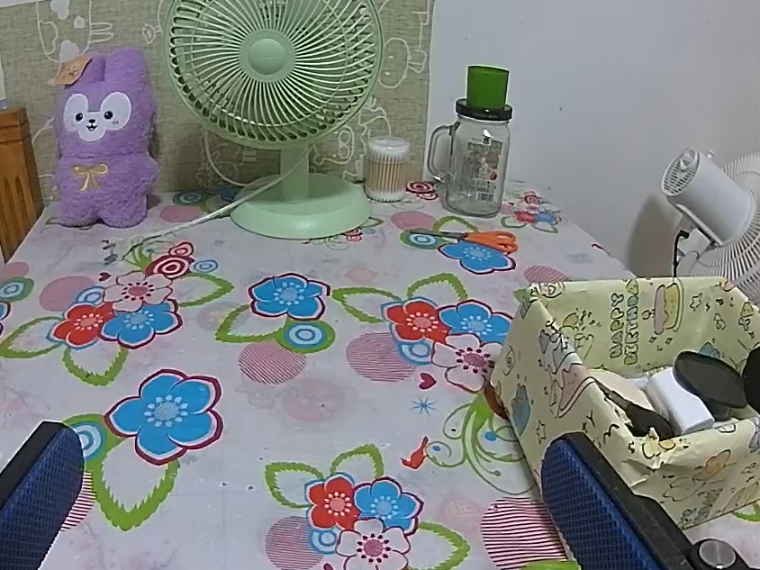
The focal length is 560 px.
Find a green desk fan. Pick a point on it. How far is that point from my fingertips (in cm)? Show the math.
Where the fingertips would meet: pixel (307, 414), depth ~ 13.1 cm
Green desk fan: pixel (276, 91), depth ~ 51.3 cm
Forward = object depth - fingertip depth = 51.3 - 13.1 = 38.2 cm
Right of the fingertips ~ -3.0 cm
Down from the fingertips ~ -20.6 cm
Straight-line distance = sqrt(forward**2 + right**2 + down**2) = sqrt(38.2**2 + (-3.0)**2 + (-20.6)**2) = 43.5 cm
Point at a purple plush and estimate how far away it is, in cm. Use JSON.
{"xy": [105, 136], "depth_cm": 62.0}
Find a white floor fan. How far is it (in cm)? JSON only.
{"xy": [736, 217], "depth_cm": 69.3}
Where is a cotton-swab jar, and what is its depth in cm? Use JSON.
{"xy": [386, 167], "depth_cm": 71.5}
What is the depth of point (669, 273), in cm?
97.6
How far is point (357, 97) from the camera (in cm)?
53.8
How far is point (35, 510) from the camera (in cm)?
8.8
